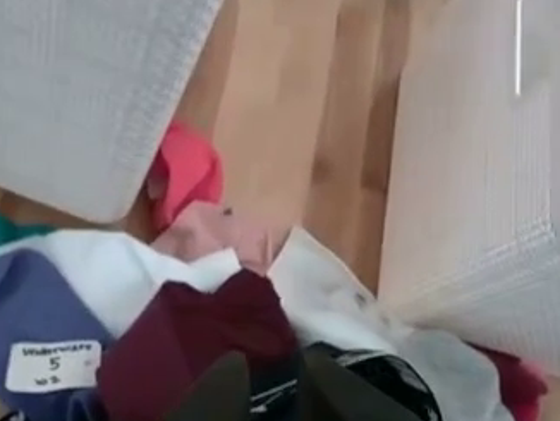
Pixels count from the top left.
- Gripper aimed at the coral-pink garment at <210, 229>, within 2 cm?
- No
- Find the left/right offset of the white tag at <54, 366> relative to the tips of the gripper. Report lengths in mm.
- Left 103 mm
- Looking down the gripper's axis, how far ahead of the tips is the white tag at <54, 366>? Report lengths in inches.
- 7.3 in
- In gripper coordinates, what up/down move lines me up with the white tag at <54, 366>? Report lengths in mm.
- Down 103 mm
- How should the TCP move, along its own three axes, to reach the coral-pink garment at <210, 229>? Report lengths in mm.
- Left 14 mm, down 48 mm and forward 281 mm
